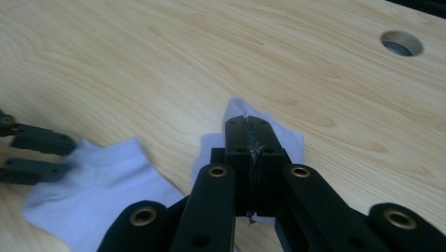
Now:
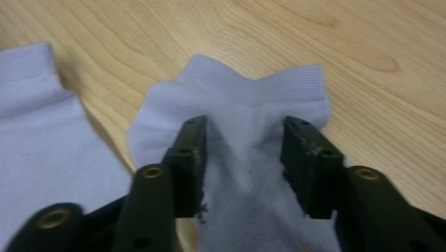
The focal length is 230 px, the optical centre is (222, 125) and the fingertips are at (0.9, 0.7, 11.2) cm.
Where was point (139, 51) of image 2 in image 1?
[185, 134]
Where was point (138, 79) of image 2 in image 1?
[188, 149]
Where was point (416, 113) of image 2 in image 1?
[349, 148]
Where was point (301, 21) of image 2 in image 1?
[275, 103]
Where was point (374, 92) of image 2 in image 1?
[324, 139]
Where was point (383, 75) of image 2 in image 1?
[326, 128]
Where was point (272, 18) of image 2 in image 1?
[259, 104]
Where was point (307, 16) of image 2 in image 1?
[278, 100]
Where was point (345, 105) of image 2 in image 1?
[309, 148]
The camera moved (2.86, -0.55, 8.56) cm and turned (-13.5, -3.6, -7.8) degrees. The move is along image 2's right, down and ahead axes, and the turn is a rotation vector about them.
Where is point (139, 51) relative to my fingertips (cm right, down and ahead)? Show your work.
Same point in image 1: (185, 134)
Lens distortion: small
Without the rotation = (185, 134) rotated by (13.5, 3.6, 7.8) degrees = (202, 75)
Shift in x = 202 - 139 = 63 px
Pixels from centre = 202 - 222 = -20 px
Depth = (focal length * move right - pixels from centre * move ahead) / shift = (230 * 2.86 - (-20) * 8.56) / 63 = (657.8 - (-171.2)) / 63 = 829 / 63 = 13.2 cm
Right of the camera = (x - centre x) * depth / focal length = (139 - 222) * 13.2 / 230 = -4.8 cm
Down from the camera = (y - centre y) * depth / focal length = (51 - 125) * 13.2 / 230 = -4.2 cm
From the fingertips = (right, down, depth) - fingertips = (-4.8, -4.2, 13.2) - (0.9, 0.7, 11.2) = (-5.7, -4.9, 2.0) cm
Is that point where the fingertips would close? no
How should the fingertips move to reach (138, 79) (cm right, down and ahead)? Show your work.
Same point in image 1: (188, 149)
Lens distortion: small
Without the rotation = (188, 149) rotated by (13.5, 3.6, 7.8) degrees = (203, 91)
Shift in x = 203 - 138 = 65 px
Pixels from centre = 203 - 222 = -19 px
Depth = (focal length * move right - pixels from centre * move ahead) / shift = (230 * 2.86 - (-19) * 8.56) / 65 = (657.8 - (-162.64)) / 65 = 820.44 / 65 = 12.6 cm
Right of the camera = (x - centre x) * depth / focal length = (138 - 222) * 12.6 / 230 = -4.6 cm
Down from the camera = (y - centre y) * depth / focal length = (79 - 125) * 12.6 / 230 = -2.5 cm
From the fingertips = (right, down, depth) - fingertips = (-4.6, -2.5, 12.6) - (0.9, 0.7, 11.2) = (-5.5, -3.2, 1.4) cm
Is that point where the fingertips would close? no
